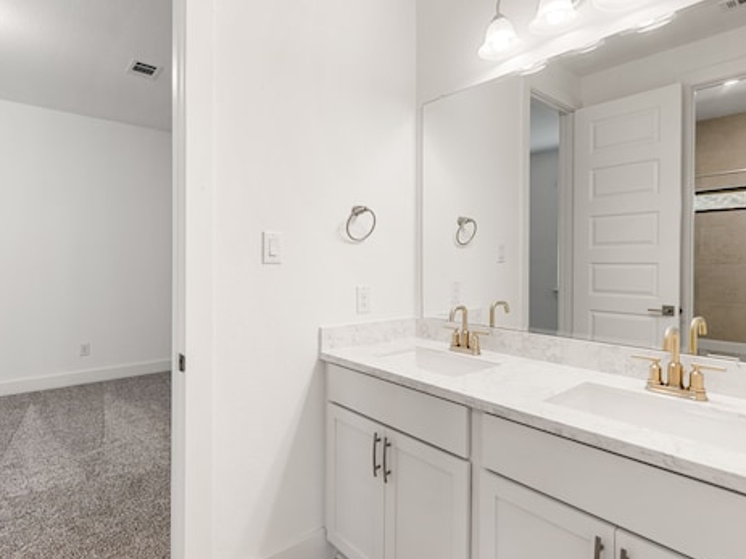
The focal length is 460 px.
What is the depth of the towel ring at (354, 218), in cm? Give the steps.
Edge pixels: (359, 204), (359, 243)
True size ≈ 16.2 cm
Size in pixels = 243 − 204 = 39 px
Depth = focal length × true size ÷ size in pixels = 460 × 16.2 ÷ 39 = 191.1 cm
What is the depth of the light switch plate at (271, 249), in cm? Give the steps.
Edge pixels: (271, 231), (271, 264)
True size ≈ 12.2 cm
Size in pixels = 264 − 231 = 33 px
Depth = focal length × true size ÷ size in pixels = 460 × 12.2 ÷ 33 = 170.1 cm
